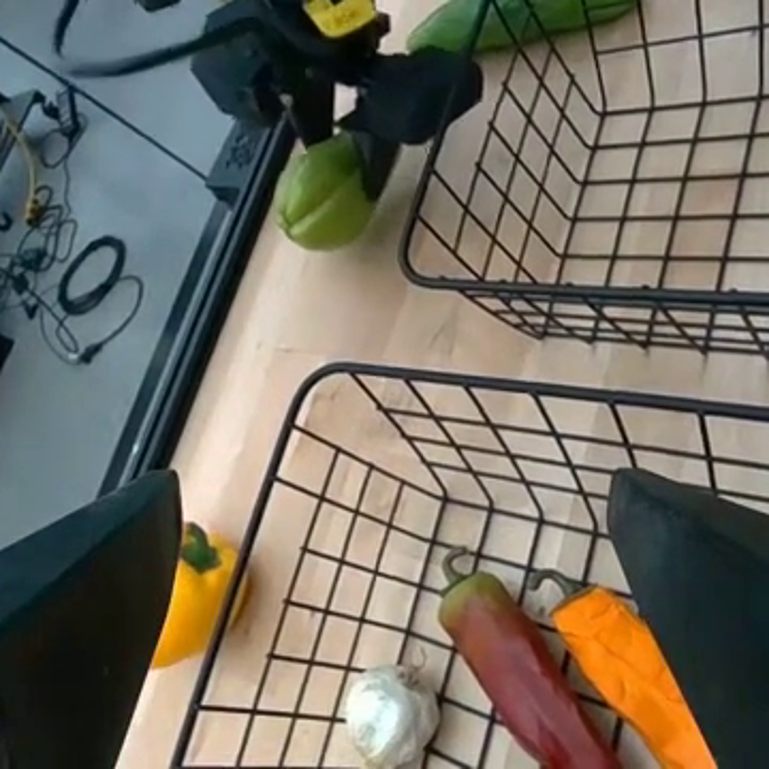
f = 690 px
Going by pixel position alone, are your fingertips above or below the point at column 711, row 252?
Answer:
The fingertips appear below the point at column 711, row 252 in the frame.
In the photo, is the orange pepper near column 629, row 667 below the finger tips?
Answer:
Yes.
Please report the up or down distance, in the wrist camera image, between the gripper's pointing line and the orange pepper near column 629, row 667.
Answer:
Shift 14.9 centimetres down to line up.
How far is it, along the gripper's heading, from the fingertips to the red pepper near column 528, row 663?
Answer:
15.1 centimetres in the pointing direction.
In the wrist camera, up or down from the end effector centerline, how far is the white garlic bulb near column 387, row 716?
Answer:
It's 20.0 centimetres down.
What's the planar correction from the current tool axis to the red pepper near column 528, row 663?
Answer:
Needs 7.8 centimetres to the right and 16.3 centimetres down to point at the red pepper near column 528, row 663.
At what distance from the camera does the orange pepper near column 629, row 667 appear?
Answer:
I'd say 28.5 centimetres.
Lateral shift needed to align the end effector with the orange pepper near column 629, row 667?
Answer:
It's 11.3 centimetres to the right.
